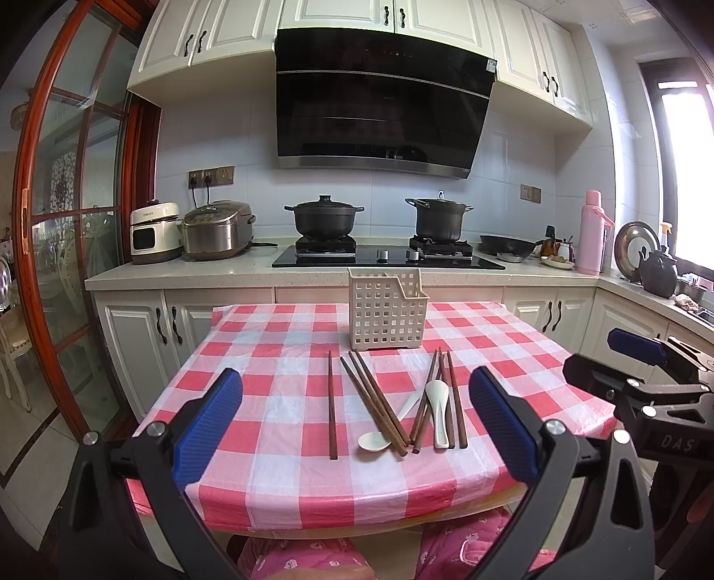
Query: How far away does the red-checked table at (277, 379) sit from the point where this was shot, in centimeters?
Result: about 41.7cm
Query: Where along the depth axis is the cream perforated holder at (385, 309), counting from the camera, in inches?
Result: about 19.6in
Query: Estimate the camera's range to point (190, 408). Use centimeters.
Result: about 7.9cm
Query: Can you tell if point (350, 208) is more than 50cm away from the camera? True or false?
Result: true
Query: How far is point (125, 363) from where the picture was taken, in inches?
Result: about 30.5in
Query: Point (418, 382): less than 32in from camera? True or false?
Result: true
